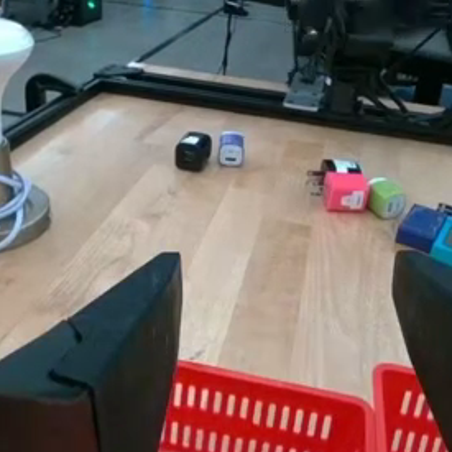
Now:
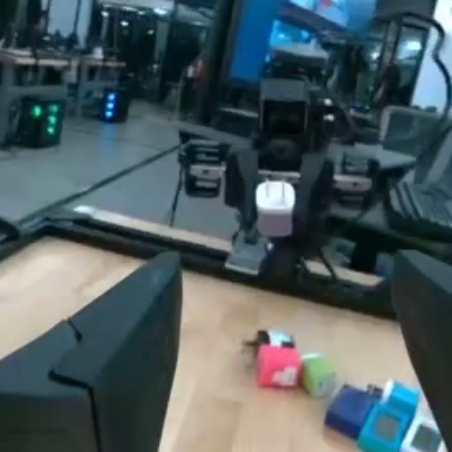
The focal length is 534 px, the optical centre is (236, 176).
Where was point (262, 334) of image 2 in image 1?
[327, 163]
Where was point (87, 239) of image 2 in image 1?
[142, 92]
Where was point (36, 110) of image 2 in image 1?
out of view
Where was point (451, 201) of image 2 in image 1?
out of view
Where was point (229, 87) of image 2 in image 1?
out of view
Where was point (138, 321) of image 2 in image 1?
on the gripper
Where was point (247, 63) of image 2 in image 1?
out of view
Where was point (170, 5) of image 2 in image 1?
out of view
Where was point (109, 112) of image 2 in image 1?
out of view
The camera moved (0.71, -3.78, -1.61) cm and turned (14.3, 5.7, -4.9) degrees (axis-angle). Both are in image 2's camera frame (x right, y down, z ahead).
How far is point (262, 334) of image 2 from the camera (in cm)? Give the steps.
In image 1: (327, 163)
Lens distortion: small
Corrected for the turn = (327, 163) rotated by (-14.3, -5.7, 4.9) degrees = (270, 303)
Shift in y = 303 - 334 = -31 px
Pixels from centre = 303 - 176 = 127 px
Depth = (focal length * move down - pixels from centre * move ahead) / shift = (534 * (-3.78) - 127 * (-1.61)) / (-31) = (-2018.52 - (-204.47)) / (-31) = -1814.05 / (-31) = 58.5 cm
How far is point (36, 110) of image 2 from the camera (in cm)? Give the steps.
In image 1: out of view, so can't triangulate
Depth by eye ~ 493.4 cm
